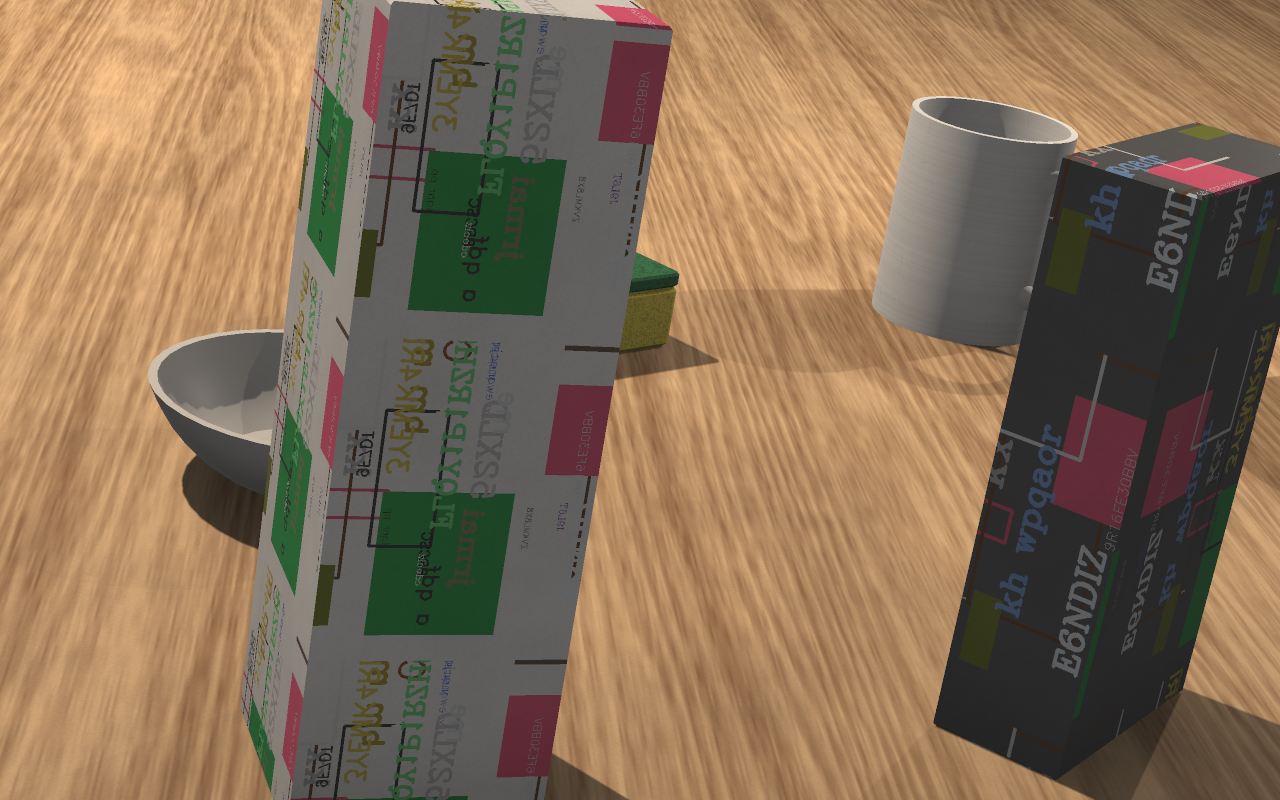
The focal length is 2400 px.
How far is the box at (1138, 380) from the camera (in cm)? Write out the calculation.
Real span ≈ 19.7 cm
Opposite edges: (1048, 776), (1198, 123)
Apparent span = √((1198 − 1048)² + (776 − 123)²) = 670 px
Distance from the camera = focal length × real span / apparent span = 2400 × 19.7 / 670 = 70.6 cm
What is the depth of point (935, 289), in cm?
106.1
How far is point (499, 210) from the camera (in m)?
0.550
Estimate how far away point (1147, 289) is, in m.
0.644
